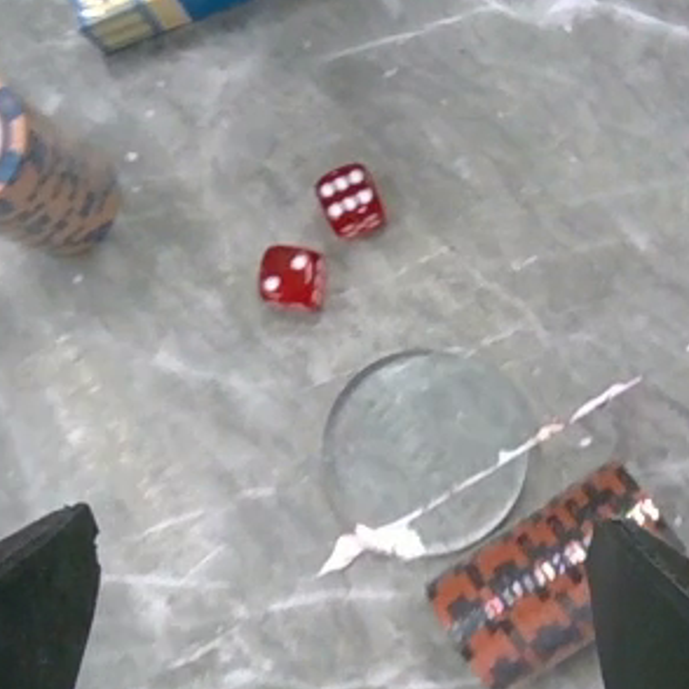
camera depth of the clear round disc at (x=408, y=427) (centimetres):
31.8
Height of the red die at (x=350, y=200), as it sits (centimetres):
1.7
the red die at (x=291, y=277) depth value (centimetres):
31.2
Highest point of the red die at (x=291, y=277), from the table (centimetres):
1.7
